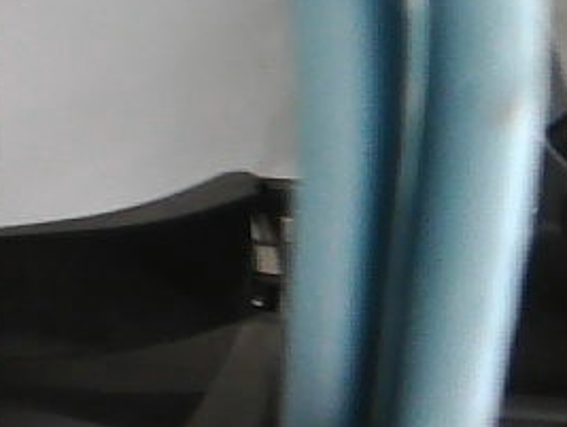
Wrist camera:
The z-distance from the camera to point x=221, y=391 is 4 inches.
Point x=438, y=357 and point x=215, y=364 are 4 inches apart.
The camera depth at point x=215, y=364 is 7 inches.
The camera depth at point x=553, y=343 is 7 inches.
Point x=291, y=353 and point x=221, y=391 sit about 1 inch from each other.
Between point x=260, y=336 and point x=444, y=364, the one that comes first in depth is point x=444, y=364.
